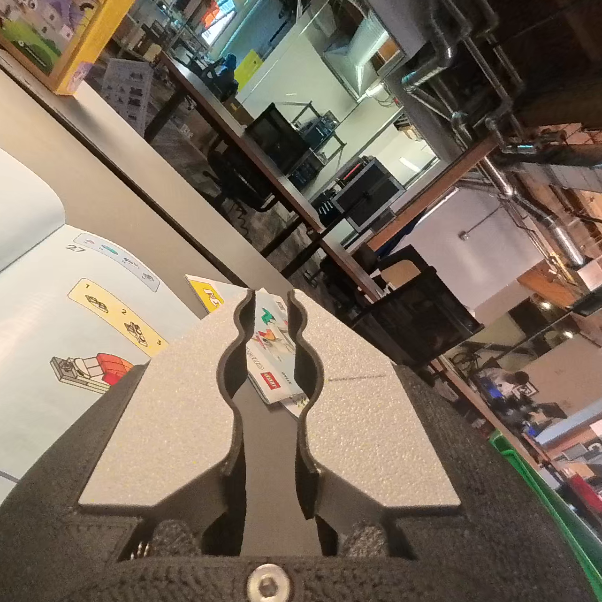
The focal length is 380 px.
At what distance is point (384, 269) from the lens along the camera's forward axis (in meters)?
2.67

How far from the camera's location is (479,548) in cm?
5.8

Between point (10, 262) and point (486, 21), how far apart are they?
17.466 feet

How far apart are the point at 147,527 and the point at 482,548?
0.05 meters

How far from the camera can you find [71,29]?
0.34 meters

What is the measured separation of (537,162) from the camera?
4.34m

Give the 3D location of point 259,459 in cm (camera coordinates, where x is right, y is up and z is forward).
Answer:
(-2.6, -9.5, 21.6)

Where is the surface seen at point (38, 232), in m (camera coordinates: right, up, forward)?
(-0.139, 0.035, 0.192)

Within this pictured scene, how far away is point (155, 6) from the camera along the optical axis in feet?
16.42

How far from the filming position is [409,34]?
4.43 metres

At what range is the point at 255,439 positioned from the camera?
227 millimetres

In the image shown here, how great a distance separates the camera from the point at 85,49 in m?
0.35

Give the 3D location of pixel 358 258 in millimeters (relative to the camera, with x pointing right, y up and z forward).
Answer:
(720, 516, 5122)

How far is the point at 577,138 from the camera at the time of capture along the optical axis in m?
4.50
